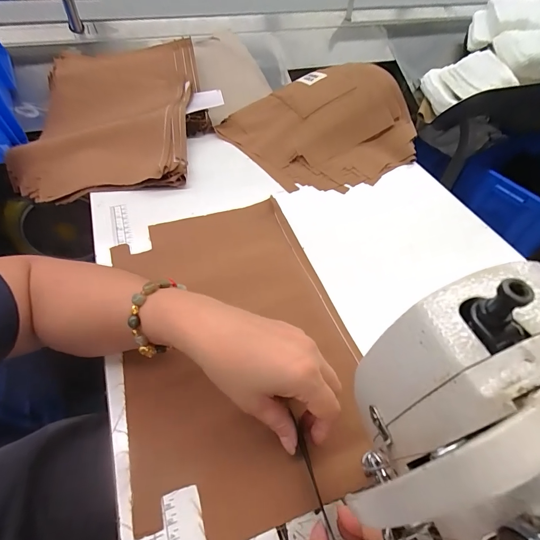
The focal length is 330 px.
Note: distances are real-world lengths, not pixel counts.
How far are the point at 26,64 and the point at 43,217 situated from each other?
1.052 ft

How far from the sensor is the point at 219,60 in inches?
32.15

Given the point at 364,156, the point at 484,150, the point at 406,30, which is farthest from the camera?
the point at 484,150

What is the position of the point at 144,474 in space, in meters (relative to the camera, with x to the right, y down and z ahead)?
(-0.104, 0.168, 0.270)

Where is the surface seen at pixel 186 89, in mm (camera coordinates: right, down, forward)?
(-171, -371, 674)

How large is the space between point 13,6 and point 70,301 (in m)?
0.777

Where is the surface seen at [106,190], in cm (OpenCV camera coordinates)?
(-24.2, -11.7, 48.3)

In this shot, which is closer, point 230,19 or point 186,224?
point 186,224

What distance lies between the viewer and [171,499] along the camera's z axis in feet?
0.846

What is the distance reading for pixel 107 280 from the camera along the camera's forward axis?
30.5 centimetres

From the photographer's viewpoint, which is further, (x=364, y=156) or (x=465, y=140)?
(x=465, y=140)

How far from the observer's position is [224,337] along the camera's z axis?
0.243m

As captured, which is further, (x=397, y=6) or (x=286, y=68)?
(x=397, y=6)

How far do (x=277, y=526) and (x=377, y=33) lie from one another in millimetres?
1138

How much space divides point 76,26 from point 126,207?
575 mm

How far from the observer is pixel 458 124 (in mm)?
1206

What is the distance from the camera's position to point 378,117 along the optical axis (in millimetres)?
575

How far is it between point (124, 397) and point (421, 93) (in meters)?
1.023

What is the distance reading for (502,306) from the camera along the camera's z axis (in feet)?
0.355

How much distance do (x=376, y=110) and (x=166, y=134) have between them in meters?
0.365

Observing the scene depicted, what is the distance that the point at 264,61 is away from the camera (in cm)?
83.9

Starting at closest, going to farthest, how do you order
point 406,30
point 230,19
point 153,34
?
point 153,34 → point 230,19 → point 406,30

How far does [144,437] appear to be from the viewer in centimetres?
28.8
